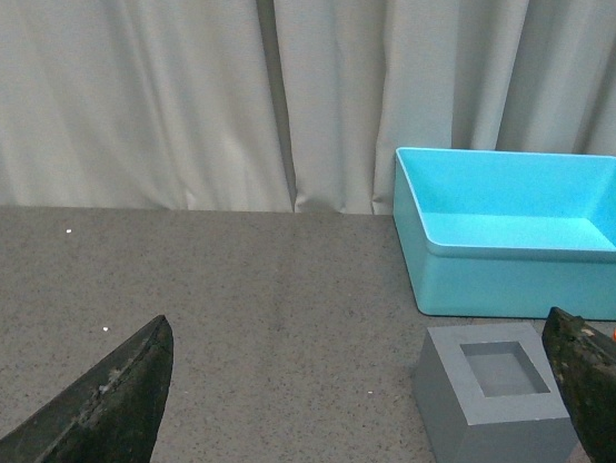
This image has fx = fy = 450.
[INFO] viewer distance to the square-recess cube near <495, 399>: 30.0 cm
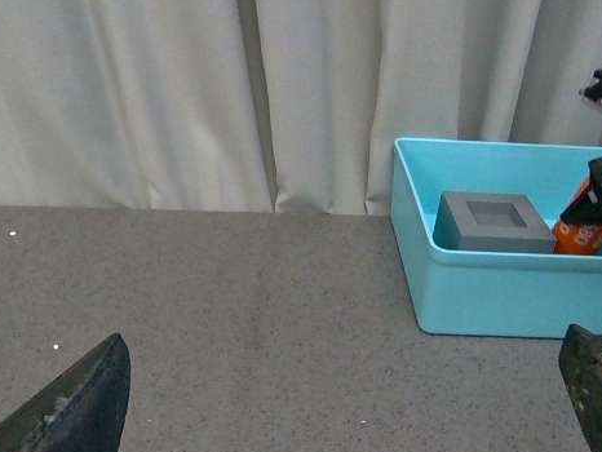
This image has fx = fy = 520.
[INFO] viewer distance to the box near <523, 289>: 44.7 cm
